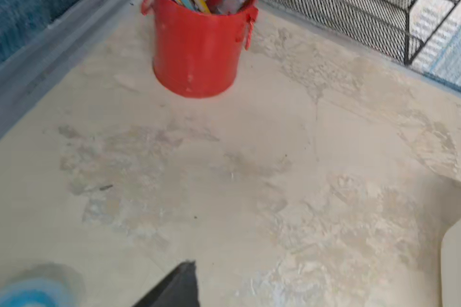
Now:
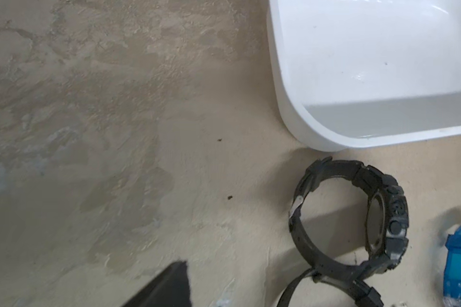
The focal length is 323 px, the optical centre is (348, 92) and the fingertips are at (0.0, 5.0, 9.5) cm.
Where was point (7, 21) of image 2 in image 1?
[304, 196]
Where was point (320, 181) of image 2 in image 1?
out of view
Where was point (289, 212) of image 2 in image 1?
out of view
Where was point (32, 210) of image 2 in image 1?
out of view
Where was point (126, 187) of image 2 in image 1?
out of view
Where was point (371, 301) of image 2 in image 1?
out of view
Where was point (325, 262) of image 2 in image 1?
out of view
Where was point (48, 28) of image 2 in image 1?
[321, 208]
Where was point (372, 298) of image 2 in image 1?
out of view
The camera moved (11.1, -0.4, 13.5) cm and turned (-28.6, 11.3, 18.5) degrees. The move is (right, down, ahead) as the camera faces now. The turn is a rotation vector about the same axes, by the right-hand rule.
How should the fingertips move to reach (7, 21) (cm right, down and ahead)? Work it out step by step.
Same point in image 1: (304, 196)
Lens distortion: small
Corrected for the turn = (304, 196) rotated by (28.6, -11.3, -18.5) degrees = (249, 53)
Disparity in x = 249 - 7 = 242 px
Pixels from centre = 249 - 348 = -99 px
Depth = (focal length · move right - pixels from centre · move ahead) / disparity = (323 · 11.1 - (-99) · 13.5) / 242 = (3585.3 - (-1336.5)) / 242 = 4921.8 / 242 = 20.3 cm
Right of the camera ≈ -21.6 cm
Down from the camera ≈ -4.2 cm
From the fingertips = (right, down, depth) - fingertips = (-21.6, -4.2, 20.3) - (0.0, 5.0, 9.5) = (-21.6, -9.2, 10.8) cm
Would the fingertips close on that exact spot? no
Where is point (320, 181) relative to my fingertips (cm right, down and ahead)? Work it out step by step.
Same point in image 1: out of view, so can't triangulate
Depth ≈ 23.9 cm
Right of the camera ≈ -2.1 cm
Down from the camera ≈ 6.2 cm
From the fingertips = (right, down, depth) - fingertips = (-2.1, 6.2, 23.9) - (0.0, 5.0, 9.5) = (-2.1, 1.2, 14.4) cm
Would the fingertips close on that exact spot? no
